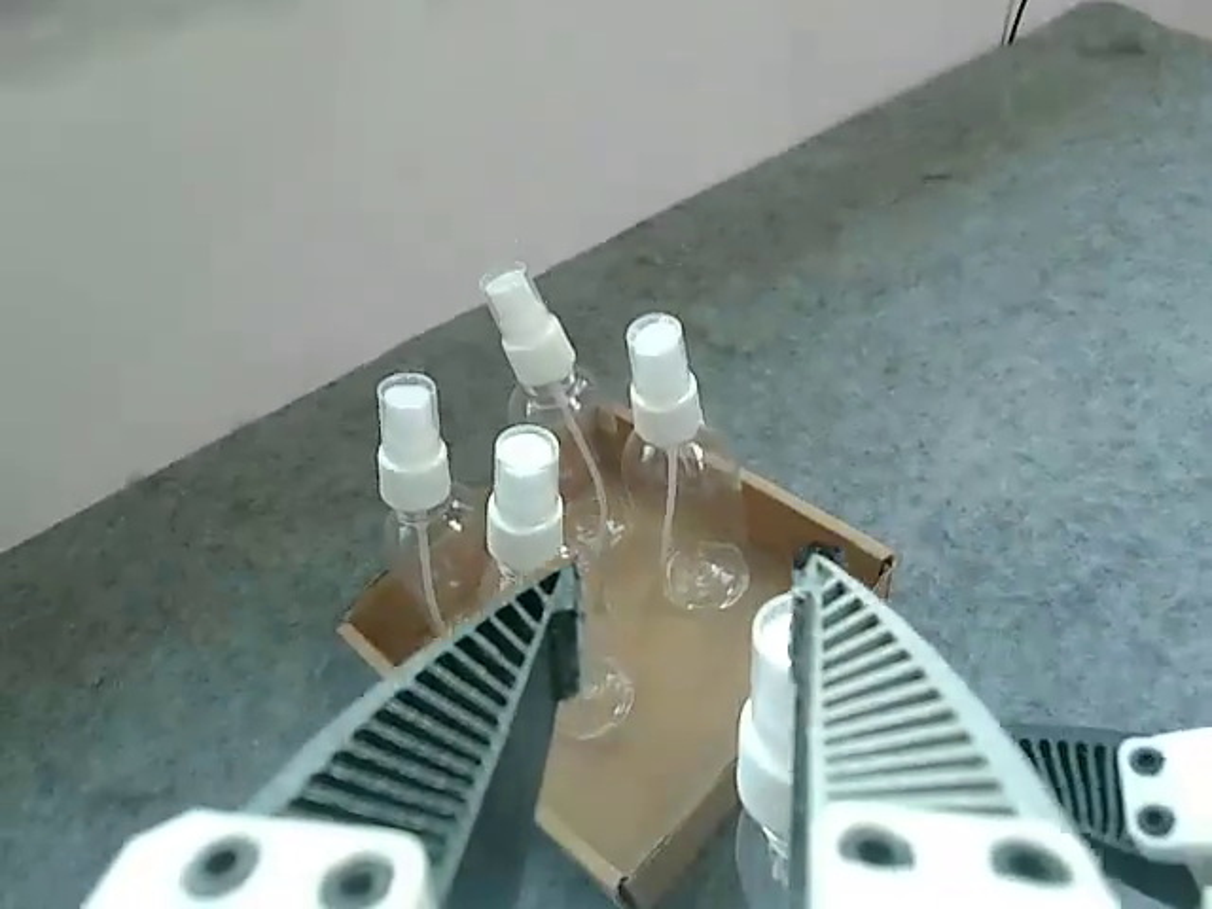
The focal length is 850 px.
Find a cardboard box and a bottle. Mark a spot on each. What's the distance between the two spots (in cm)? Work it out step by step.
Cardboard box: at (633, 803), depth ≈ 30.8 cm
Bottle: at (678, 472), depth ≈ 30.6 cm
Offset across the image ≈ 12.0 cm
Depth offset = 30.8 - 30.6 = 0.2 cm
Distance = √(offset across the image² + depth offset²) = √(12.0² + 0.2²) = 12.0 cm
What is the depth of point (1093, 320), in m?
0.426
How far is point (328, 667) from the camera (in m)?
0.373
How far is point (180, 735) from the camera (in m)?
0.364
